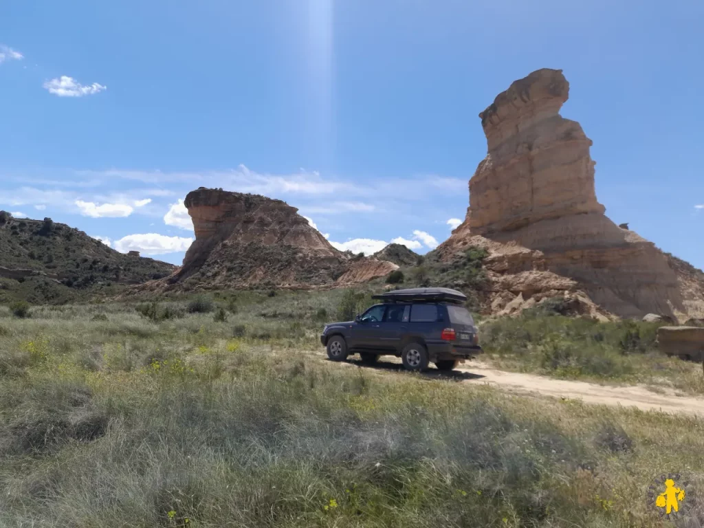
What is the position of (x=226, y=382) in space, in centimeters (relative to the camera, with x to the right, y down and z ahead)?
(-171, 161, 666)

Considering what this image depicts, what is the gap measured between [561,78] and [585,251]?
13.4 meters

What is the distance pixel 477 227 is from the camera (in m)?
39.6

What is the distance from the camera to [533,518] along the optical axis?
3457 millimetres

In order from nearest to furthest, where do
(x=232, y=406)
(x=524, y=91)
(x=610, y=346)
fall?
(x=232, y=406), (x=610, y=346), (x=524, y=91)

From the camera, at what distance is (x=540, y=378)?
12.0m

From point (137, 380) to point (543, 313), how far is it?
74.0 feet

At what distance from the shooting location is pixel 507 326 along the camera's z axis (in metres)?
19.9

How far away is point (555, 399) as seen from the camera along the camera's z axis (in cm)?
893

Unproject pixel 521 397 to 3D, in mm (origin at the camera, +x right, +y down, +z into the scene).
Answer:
(3135, 2461, 9047)

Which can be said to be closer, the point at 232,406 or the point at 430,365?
the point at 232,406

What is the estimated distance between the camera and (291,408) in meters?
5.30

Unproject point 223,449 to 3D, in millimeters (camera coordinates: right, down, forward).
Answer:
(-1153, 1666, 4398)

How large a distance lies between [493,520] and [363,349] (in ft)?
32.6

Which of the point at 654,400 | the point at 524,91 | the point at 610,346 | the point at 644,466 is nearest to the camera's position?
the point at 644,466

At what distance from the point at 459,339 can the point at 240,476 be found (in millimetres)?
8600

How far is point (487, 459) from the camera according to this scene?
4074 mm

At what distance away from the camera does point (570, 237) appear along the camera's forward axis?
31047mm

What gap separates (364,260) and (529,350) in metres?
39.3

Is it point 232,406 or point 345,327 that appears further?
point 345,327

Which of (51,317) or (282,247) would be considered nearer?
(51,317)

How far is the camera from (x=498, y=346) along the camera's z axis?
17219mm

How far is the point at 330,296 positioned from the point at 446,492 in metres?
34.5
